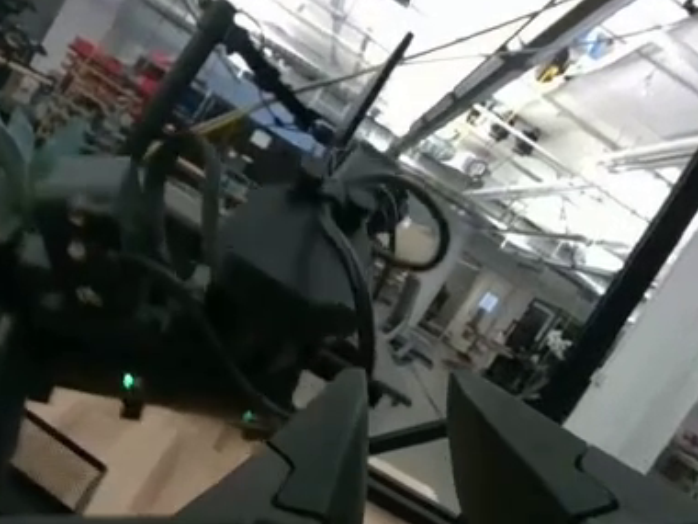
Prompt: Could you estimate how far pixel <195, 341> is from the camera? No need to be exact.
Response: Maybe 26 cm.

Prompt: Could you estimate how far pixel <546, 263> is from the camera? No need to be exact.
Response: Maybe 513 cm.

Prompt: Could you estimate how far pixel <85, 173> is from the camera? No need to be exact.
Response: Maybe 23 cm.

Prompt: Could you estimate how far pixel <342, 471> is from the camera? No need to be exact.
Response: Maybe 7 cm.

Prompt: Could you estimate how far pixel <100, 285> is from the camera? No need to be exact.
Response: Maybe 24 cm.

